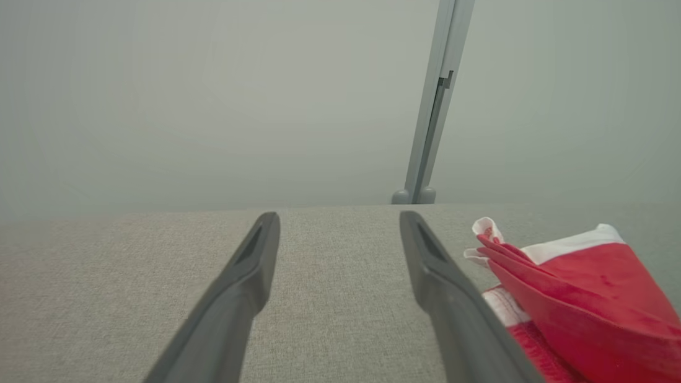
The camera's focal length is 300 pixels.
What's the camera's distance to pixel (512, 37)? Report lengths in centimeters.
around 59.3 cm
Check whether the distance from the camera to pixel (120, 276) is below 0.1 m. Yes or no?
no
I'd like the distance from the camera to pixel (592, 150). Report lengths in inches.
around 29.4 in
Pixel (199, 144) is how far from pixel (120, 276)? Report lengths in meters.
around 0.382 m
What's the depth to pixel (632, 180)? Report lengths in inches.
around 32.1 in
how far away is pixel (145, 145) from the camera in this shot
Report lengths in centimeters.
around 57.3 cm
